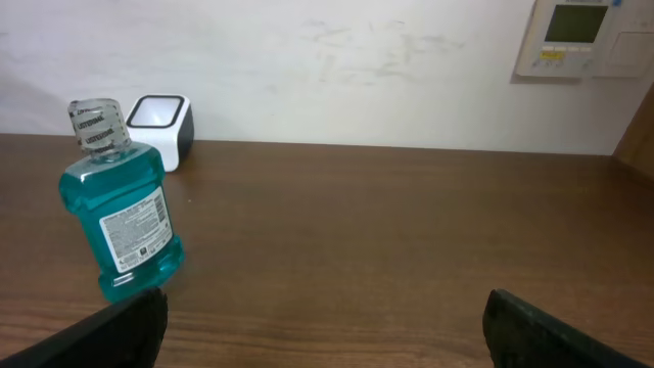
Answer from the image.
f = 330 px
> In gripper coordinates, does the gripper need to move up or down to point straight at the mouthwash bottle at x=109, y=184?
down
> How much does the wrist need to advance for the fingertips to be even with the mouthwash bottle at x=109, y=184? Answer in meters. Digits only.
0.151
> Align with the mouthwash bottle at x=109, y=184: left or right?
left
